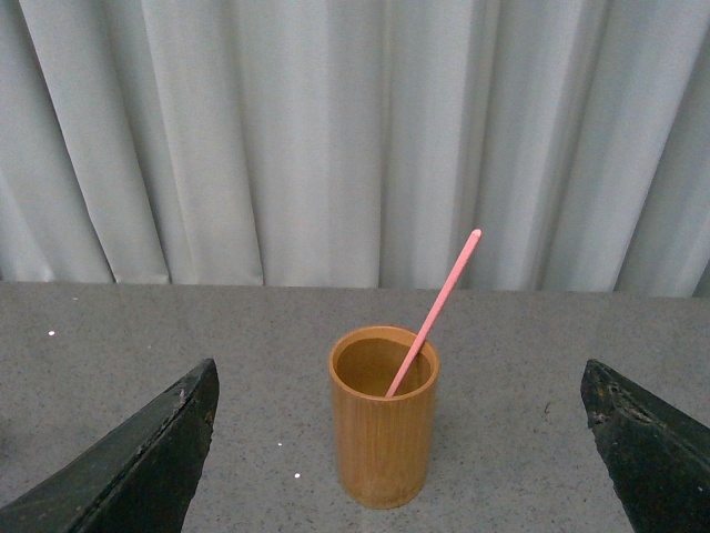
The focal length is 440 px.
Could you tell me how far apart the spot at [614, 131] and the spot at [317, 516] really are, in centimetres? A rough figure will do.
~57 centimeters.
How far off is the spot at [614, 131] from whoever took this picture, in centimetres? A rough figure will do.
~57 centimeters.
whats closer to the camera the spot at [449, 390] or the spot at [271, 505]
The spot at [271, 505].
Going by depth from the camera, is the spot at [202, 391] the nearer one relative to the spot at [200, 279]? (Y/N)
Y.
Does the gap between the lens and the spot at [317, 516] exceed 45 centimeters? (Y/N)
N.
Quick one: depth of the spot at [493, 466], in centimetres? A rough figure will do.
~39 centimeters.
